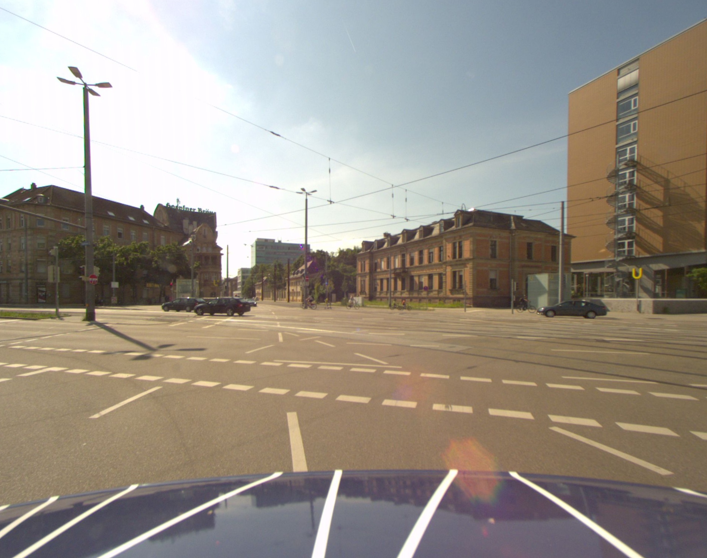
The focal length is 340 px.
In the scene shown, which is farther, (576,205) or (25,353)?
(576,205)

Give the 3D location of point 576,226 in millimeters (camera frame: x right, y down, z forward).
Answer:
(39078, -8983, 62525)

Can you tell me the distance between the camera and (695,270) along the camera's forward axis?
4607 centimetres

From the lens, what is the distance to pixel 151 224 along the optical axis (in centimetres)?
6767

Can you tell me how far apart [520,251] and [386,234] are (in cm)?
3146

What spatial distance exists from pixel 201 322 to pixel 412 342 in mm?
13995

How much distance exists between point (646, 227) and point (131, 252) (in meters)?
81.0

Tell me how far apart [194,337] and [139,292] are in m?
63.2

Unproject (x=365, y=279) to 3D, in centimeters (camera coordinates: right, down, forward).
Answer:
(247, 27, 7565)

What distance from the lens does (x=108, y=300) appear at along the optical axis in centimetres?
4997

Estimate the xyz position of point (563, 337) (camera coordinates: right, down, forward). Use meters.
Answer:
(8.38, 2.37, 13.91)

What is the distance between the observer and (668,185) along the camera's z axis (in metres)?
51.4

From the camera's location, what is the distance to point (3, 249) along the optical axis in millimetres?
53200

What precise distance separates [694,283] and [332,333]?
60816mm

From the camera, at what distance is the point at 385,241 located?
2852 inches

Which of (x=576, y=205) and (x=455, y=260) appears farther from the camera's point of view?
(x=576, y=205)

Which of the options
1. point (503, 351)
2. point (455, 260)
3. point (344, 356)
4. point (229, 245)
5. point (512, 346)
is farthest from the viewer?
point (229, 245)

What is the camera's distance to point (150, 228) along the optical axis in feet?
218

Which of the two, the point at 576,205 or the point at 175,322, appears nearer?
the point at 175,322

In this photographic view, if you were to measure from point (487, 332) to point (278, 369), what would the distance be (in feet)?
37.0

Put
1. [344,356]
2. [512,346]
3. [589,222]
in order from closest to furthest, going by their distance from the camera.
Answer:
[344,356] < [512,346] < [589,222]

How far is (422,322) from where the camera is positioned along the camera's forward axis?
20.8 m

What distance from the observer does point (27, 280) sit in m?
48.7
